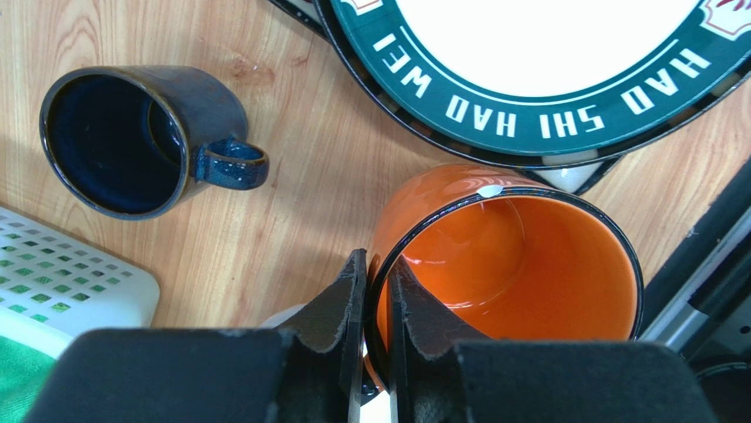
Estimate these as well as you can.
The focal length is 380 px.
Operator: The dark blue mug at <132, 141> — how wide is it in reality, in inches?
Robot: Probably around 2.3 in.
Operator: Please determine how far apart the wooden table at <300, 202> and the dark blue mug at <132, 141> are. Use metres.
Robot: Just about 0.097 m.
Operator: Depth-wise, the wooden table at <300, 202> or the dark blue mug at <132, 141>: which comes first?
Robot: It's the dark blue mug.
